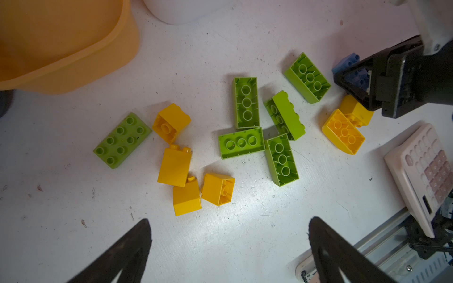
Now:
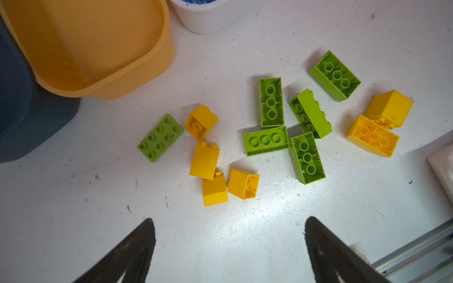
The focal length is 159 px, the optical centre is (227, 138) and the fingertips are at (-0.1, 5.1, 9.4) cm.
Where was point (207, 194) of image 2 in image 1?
[178, 202]
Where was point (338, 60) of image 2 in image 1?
[311, 63]
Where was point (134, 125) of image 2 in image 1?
[89, 126]
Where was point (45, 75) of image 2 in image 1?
out of view
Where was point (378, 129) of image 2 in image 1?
[348, 127]
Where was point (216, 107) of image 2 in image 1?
[188, 107]
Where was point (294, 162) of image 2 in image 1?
[269, 164]
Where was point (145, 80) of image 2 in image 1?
[102, 73]
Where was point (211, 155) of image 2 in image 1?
[183, 159]
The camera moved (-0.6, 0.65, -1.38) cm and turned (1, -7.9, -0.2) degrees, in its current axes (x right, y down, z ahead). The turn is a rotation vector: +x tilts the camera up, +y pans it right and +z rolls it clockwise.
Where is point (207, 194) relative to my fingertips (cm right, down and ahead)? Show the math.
Same point in image 1: (178, 202)
Lens distortion: small
Without the rotation = (178, 202) rotated by (-1, 7.9, 0.2) degrees = (201, 203)
Shift in y = 203 − 194 = 9 px, too small to triangulate
Depth by eye ≈ 20.8 cm
Right of the camera ≈ -2.7 cm
Down from the camera ≈ 6.8 cm
Offset = (right, down, depth) − fingertips = (-2.7, 6.8, 20.8) − (-0.1, 5.1, 9.4) = (-2.6, 1.7, 11.4) cm
Would closing now pinch that exact spot? no
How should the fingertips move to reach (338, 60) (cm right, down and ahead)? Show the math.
Same point in image 1: (311, 63)
Lens distortion: small
Without the rotation = (311, 63) rotated by (-1, 7.9, 0.2) degrees = (341, 60)
Shift in x = 341 − 338 = 3 px, too small to triangulate
Depth by eye ≈ 22.7 cm
Right of the camera ≈ 15.8 cm
Down from the camera ≈ -10.5 cm
Offset = (right, down, depth) − fingertips = (15.8, -10.5, 22.7) − (-0.1, 5.1, 9.4) = (15.9, -15.6, 13.3) cm
Would closing now pinch that exact spot? no
